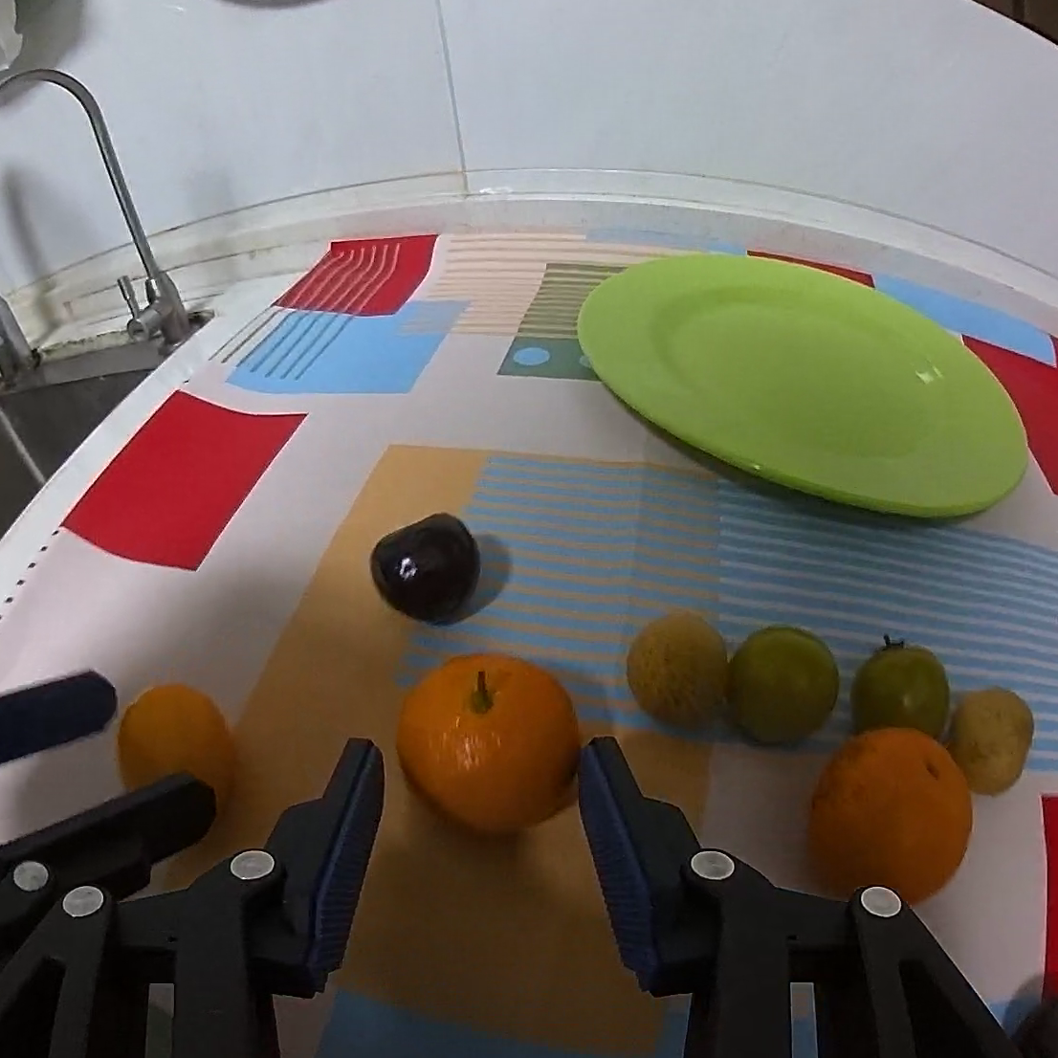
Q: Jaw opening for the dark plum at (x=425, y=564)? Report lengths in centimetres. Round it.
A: It's about 3 cm across.
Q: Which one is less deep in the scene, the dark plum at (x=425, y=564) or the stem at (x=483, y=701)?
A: Pretty sure it's the stem.
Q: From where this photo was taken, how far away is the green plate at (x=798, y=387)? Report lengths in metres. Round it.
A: 0.22 m.
